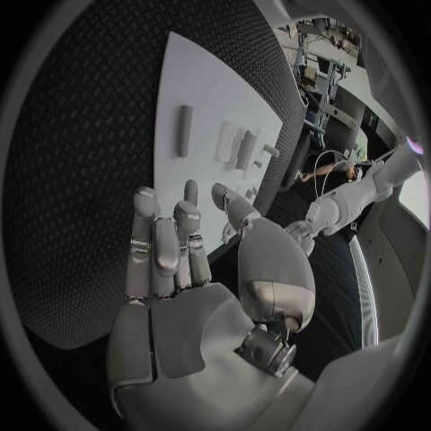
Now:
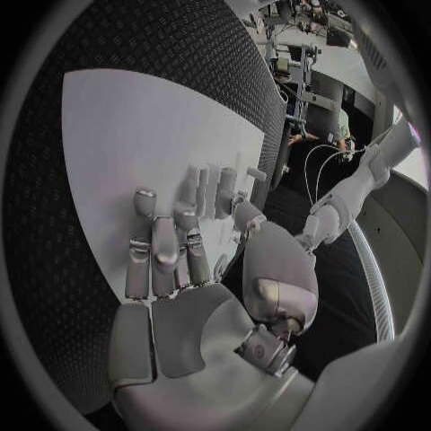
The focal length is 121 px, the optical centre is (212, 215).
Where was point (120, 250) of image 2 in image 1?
[171, 148]
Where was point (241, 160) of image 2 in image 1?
[260, 135]
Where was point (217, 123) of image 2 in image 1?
[247, 97]
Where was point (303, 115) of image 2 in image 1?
[323, 125]
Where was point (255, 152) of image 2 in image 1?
[272, 135]
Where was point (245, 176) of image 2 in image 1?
[262, 150]
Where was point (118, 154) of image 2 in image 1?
[190, 85]
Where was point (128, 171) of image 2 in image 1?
[193, 98]
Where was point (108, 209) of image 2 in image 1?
[175, 114]
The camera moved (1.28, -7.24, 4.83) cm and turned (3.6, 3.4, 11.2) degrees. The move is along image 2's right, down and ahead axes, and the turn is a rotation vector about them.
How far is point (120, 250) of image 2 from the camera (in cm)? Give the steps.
Match in image 1: (171, 148)
Lens distortion: too large to triangulate
Depth ≈ 9.0 cm
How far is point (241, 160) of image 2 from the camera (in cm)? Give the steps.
Match in image 1: (260, 135)
Lens distortion: too large to triangulate
Depth ≈ 22.7 cm
